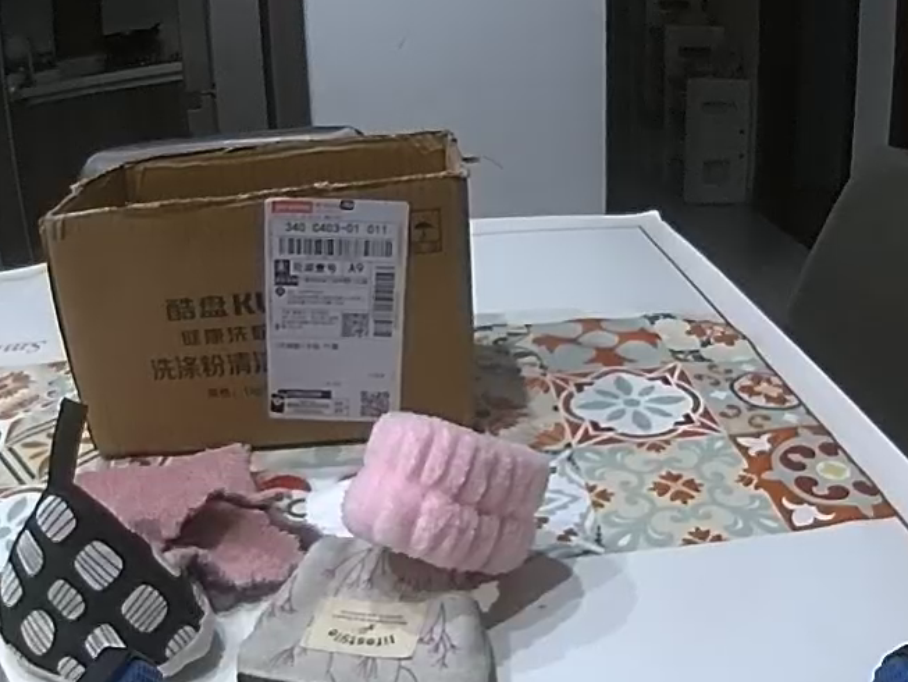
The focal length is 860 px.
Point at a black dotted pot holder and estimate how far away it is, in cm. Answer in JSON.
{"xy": [82, 588], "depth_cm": 29.1}
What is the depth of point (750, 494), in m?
0.422
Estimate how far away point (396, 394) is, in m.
0.465
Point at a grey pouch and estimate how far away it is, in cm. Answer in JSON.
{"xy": [367, 632], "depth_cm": 31.7}
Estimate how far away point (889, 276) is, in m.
0.593
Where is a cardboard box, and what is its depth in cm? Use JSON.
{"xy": [159, 267], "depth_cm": 41.4}
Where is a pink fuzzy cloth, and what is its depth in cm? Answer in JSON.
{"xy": [445, 494], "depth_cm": 31.1}
